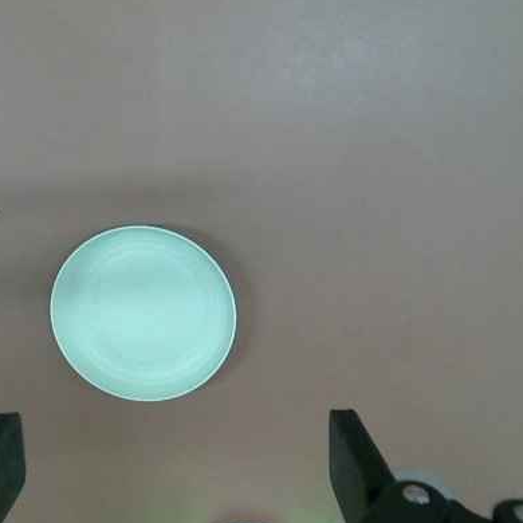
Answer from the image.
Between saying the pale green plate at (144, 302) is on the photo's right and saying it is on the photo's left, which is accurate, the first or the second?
the second
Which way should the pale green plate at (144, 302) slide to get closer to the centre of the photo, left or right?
right
